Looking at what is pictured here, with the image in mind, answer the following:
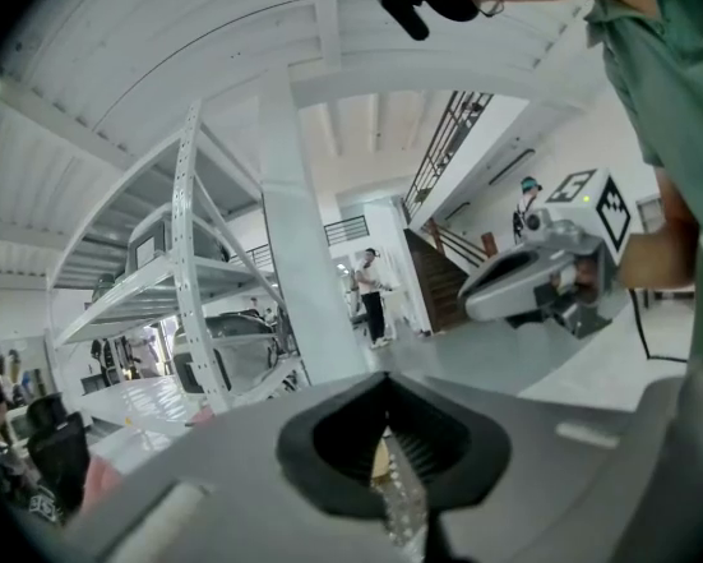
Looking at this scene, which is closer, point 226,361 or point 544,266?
point 544,266

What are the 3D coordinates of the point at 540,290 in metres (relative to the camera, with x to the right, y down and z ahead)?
(0.164, 0.009, 0.122)

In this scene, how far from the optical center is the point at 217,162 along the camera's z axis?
2.049 feet

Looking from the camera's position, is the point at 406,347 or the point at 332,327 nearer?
the point at 332,327

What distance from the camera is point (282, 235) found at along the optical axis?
2.733 ft

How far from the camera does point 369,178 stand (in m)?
5.600

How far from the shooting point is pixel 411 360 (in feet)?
7.653

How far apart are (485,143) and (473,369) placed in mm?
3229

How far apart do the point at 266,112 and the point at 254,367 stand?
1316 millimetres

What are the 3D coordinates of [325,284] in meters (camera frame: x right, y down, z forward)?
(-0.108, 0.011, 0.814)

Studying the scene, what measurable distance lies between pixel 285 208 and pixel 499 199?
4477mm

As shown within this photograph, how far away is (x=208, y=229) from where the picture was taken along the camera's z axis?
63.7 cm

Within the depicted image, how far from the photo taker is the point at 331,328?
80.4 centimetres

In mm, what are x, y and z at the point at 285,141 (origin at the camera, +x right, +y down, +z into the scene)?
(-365, -728, 862)

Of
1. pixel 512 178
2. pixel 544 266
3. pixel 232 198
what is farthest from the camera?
pixel 512 178

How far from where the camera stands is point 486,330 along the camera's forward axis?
2313 mm

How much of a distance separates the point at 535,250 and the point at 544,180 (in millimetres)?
3963

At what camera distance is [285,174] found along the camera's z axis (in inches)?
33.49

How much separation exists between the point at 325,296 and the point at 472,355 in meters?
1.995

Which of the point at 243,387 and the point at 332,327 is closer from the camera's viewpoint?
the point at 243,387

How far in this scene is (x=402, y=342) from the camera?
3.031 metres

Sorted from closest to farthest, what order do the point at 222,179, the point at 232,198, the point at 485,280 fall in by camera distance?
the point at 485,280, the point at 222,179, the point at 232,198

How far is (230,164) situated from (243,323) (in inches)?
25.71
